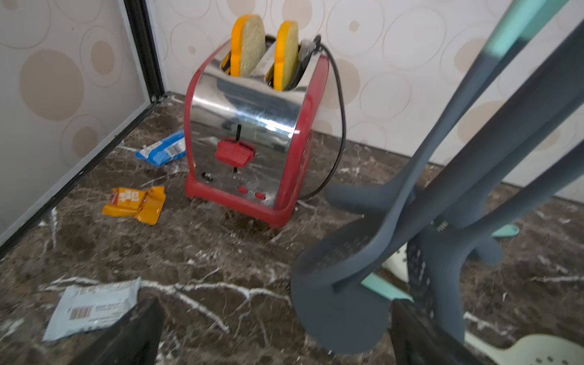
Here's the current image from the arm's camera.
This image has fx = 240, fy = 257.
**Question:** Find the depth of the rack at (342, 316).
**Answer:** 32.4 centimeters

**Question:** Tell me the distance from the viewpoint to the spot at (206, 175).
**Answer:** 34.6 centimeters

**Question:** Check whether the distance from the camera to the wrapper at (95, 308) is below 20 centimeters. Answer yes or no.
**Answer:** No

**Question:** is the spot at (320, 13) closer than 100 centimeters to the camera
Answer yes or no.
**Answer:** Yes

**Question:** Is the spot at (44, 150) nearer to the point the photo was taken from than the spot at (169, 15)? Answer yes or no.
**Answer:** Yes

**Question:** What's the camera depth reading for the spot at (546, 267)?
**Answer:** 45.0 centimeters

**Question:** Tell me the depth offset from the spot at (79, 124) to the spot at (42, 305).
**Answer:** -15.0 centimeters

